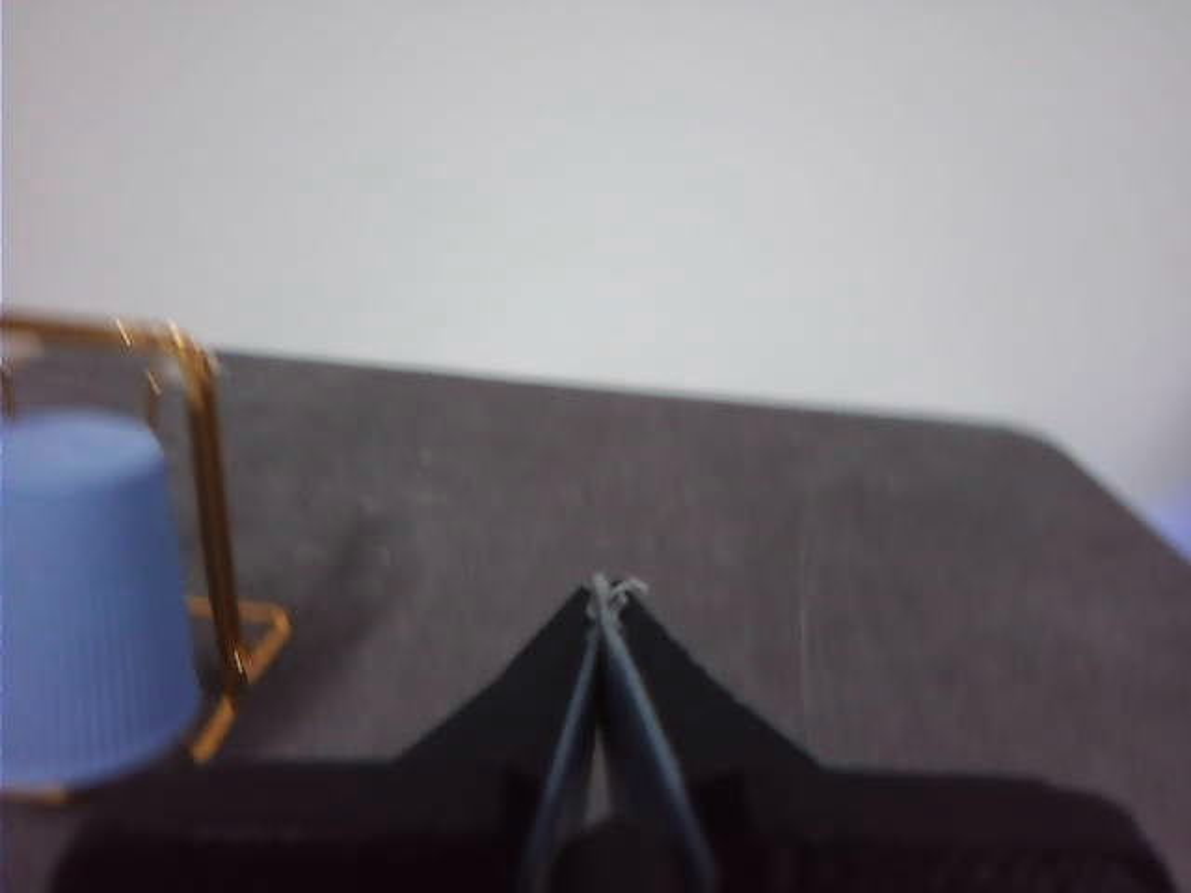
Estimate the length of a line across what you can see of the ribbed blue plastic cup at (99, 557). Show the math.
True size ≈ 12.6 cm
Edge pixels: (99, 412), (99, 782)
Size in pixels = 782 - 412 = 370 px
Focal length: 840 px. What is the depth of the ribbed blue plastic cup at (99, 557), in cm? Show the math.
Distance from the camera = focal length · true size / size in pixels = 840 · 12.6 / 370 = 28.6 cm
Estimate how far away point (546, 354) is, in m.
0.79
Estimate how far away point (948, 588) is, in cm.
52.5
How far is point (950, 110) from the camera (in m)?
0.70
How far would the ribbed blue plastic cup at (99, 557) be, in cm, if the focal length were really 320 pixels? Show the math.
Distance from the camera = focal length · true size / size in pixels = 320 · 12.6 / 370 = 10.9 cm
